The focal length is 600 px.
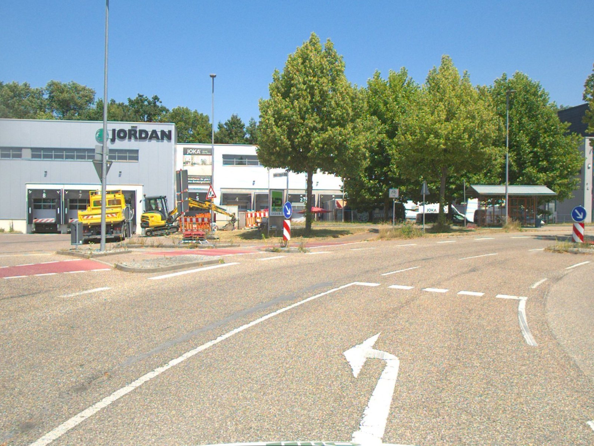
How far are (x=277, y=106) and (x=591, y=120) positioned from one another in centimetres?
1608

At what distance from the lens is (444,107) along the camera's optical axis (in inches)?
1290

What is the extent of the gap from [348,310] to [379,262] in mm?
8732

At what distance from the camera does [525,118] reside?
43.4 metres

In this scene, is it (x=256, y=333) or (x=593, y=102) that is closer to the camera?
(x=256, y=333)

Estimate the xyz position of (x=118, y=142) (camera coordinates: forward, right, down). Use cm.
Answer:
(6294, -1885, -813)

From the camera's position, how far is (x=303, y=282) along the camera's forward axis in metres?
13.3

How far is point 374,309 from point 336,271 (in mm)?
5612

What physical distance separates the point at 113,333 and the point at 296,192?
6359 cm

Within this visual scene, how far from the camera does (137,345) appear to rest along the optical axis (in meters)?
6.86

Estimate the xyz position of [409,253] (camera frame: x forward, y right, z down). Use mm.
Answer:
(21971, 4089, 1052)

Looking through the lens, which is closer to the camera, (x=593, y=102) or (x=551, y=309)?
(x=551, y=309)

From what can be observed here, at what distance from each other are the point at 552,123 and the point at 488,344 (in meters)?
40.7

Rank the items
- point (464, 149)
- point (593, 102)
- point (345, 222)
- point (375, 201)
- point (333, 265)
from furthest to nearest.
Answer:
point (375, 201) > point (345, 222) > point (464, 149) > point (593, 102) > point (333, 265)

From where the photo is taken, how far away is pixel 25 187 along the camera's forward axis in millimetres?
61711

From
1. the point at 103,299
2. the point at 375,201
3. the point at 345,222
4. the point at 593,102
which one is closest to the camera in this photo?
the point at 103,299

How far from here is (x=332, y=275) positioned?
49.0ft

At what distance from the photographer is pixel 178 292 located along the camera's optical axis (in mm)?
11307

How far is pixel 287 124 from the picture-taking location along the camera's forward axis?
100 feet

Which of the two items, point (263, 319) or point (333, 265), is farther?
point (333, 265)

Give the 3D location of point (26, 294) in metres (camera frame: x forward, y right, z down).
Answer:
(10.85, -4.95, 1.24)

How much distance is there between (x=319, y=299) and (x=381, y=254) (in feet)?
34.0

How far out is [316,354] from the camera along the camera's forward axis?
263 inches
